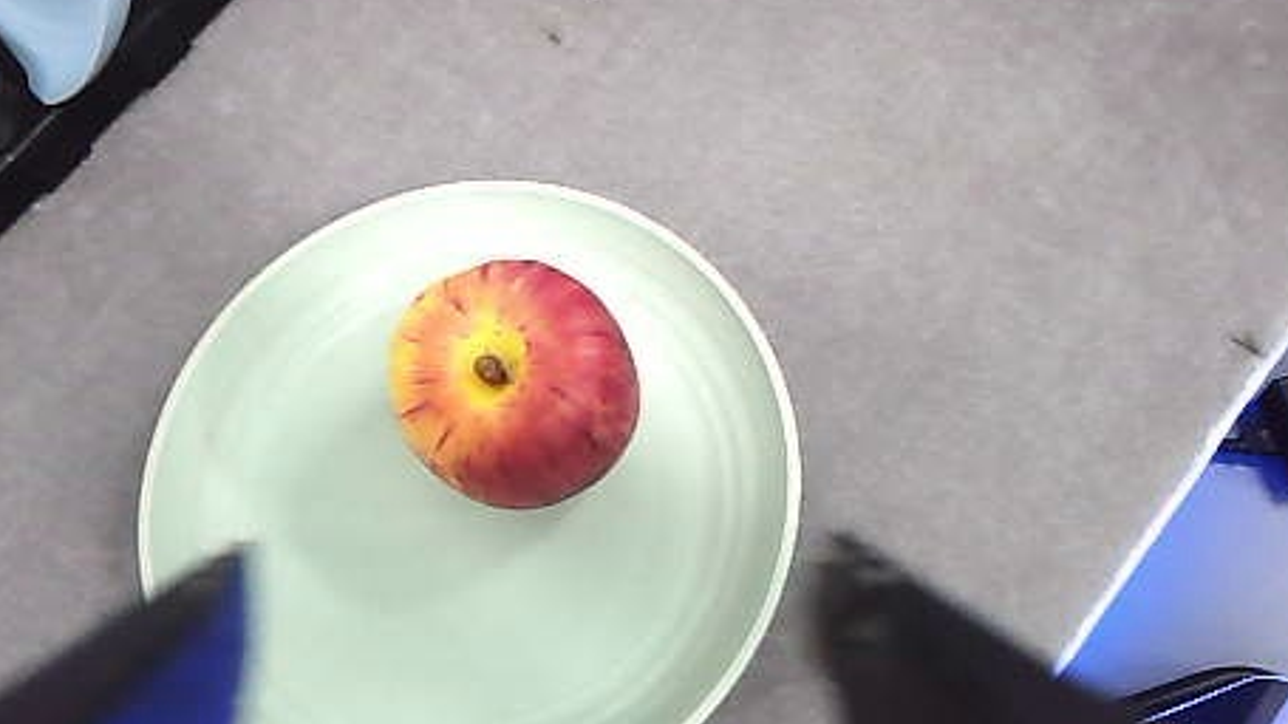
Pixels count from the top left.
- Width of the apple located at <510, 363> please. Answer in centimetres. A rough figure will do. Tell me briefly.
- Width-wise, the apple located at <510, 363> comes in at 7 centimetres.
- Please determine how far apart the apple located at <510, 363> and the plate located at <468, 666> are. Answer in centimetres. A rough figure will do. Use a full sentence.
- A string stretched from the apple located at <510, 363> to the plate located at <468, 666> would measure 9 centimetres.
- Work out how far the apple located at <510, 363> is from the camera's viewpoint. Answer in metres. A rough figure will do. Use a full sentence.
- The apple located at <510, 363> is at a depth of 0.37 metres.
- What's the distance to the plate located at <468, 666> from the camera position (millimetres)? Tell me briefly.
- The depth of the plate located at <468, 666> is 385 millimetres.
